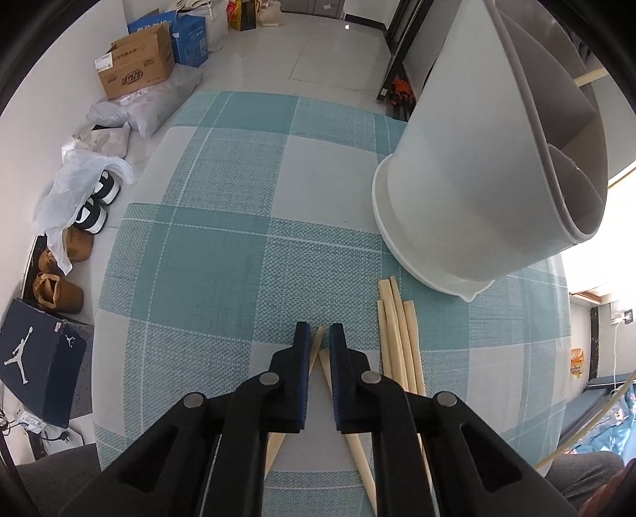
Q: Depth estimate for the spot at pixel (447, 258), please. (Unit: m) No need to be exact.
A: Approx. 0.11 m
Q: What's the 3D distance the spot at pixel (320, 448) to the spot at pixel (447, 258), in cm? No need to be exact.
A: Approx. 12 cm
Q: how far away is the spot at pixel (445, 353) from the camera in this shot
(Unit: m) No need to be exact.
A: Approx. 0.14 m
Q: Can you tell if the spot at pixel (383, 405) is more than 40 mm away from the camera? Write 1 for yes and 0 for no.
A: 1
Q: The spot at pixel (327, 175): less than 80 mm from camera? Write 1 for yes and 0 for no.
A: 0
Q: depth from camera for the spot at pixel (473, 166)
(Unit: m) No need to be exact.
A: Approx. 0.07 m
